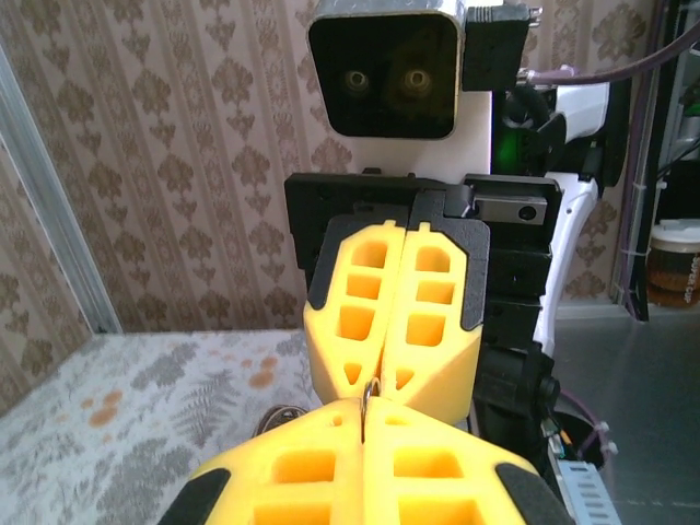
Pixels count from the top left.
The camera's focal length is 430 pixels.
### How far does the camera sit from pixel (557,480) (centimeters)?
roughly 45.7 centimeters

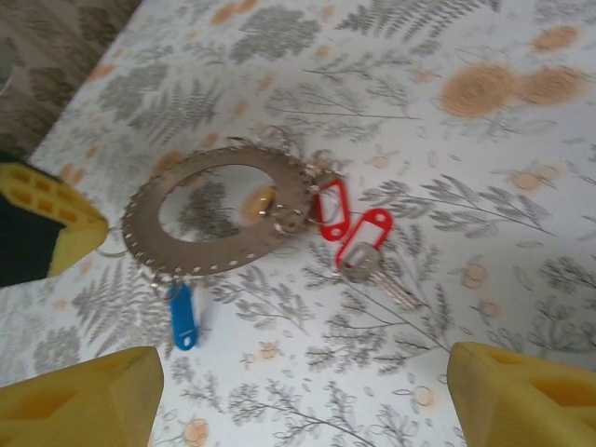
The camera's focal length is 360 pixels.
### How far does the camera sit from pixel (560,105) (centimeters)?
roughly 21.2 centimeters

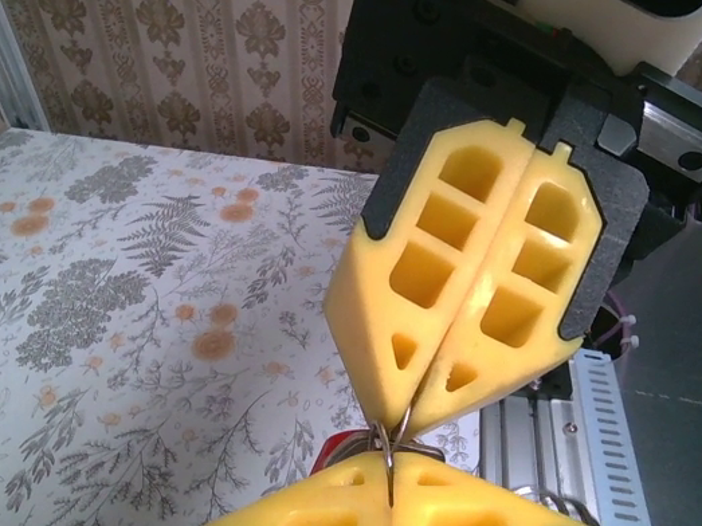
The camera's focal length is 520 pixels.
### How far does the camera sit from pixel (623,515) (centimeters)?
roughly 38.4 centimeters

